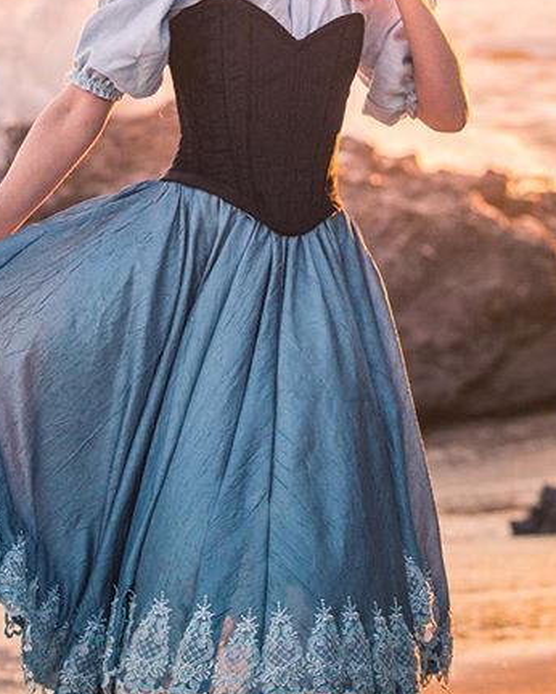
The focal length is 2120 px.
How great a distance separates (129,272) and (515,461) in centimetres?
526

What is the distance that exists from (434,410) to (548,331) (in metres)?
0.58

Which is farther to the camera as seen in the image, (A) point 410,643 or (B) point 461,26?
(B) point 461,26

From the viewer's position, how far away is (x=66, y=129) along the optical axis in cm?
324

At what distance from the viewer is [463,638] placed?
16.2 ft

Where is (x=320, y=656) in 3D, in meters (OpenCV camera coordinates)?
(0.06, 0.42, 2.93)

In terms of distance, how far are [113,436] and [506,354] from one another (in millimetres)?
5713

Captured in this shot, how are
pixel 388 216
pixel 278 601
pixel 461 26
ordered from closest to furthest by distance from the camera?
1. pixel 278 601
2. pixel 388 216
3. pixel 461 26

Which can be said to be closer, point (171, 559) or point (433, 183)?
point (171, 559)

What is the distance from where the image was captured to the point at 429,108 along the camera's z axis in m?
3.40

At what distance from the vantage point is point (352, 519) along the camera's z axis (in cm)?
300

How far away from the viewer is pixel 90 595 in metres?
3.09

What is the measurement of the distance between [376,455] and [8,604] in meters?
0.58

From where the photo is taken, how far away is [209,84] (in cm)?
323

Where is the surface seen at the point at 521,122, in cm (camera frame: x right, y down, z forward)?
(207, -190, 1799)

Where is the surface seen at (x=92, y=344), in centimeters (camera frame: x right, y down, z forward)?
(-27, 0, 313)

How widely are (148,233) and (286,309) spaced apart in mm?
246

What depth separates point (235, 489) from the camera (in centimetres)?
300

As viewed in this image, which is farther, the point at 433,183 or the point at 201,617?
the point at 433,183

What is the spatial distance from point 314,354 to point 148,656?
1.61 ft

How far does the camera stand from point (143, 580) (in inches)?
120

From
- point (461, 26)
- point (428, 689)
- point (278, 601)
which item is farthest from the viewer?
point (461, 26)

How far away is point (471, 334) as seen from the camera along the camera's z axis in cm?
862
